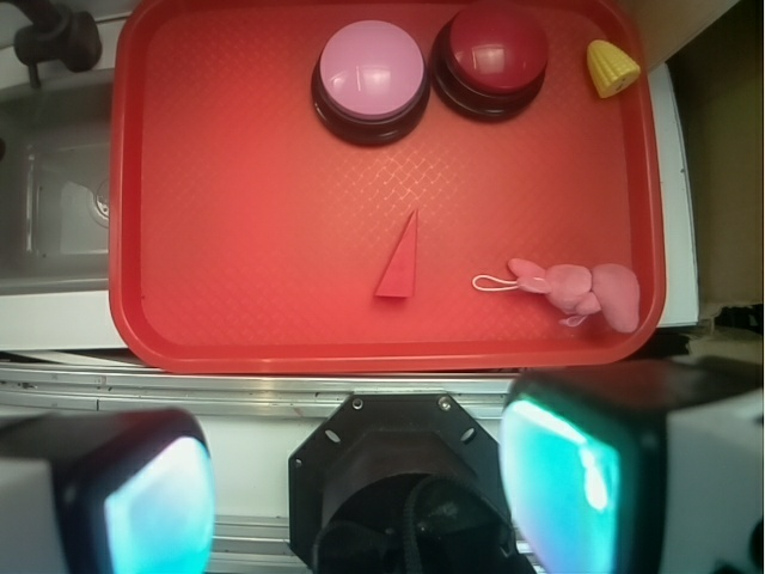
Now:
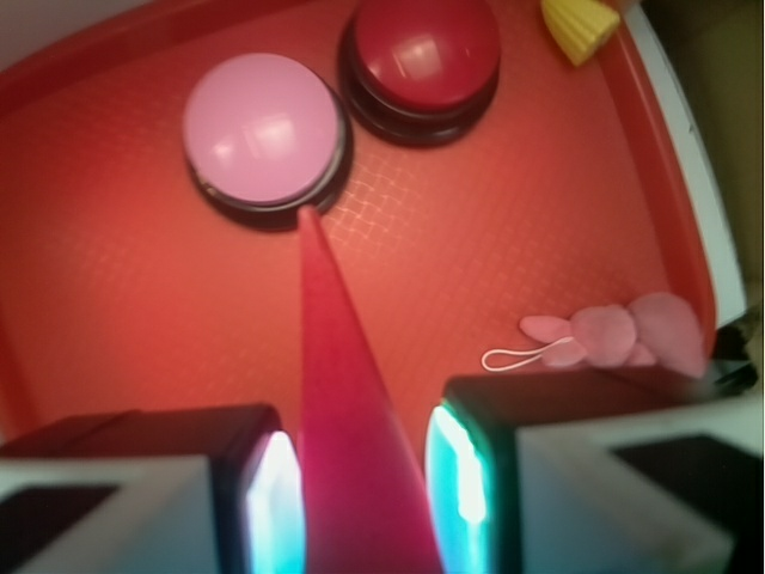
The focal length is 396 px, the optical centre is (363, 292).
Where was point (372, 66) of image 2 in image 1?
[456, 54]
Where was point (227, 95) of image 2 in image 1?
[356, 41]
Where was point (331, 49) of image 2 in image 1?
[430, 38]
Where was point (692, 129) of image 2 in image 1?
[683, 171]
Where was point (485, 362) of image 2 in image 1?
[475, 283]
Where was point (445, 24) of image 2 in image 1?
[511, 38]
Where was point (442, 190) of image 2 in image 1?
[479, 153]
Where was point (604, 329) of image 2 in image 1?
[567, 276]
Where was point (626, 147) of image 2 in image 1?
[624, 165]
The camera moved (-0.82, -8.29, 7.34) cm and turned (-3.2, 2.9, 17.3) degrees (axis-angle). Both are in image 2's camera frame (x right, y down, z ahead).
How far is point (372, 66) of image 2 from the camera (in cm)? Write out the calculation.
In image 1: (456, 54)
Lens distortion: too large to triangulate
Estimated depth: about 17.8 cm
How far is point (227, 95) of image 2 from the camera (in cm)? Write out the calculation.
In image 1: (356, 41)
Lens distortion: too large to triangulate
Estimated depth: about 17.2 cm
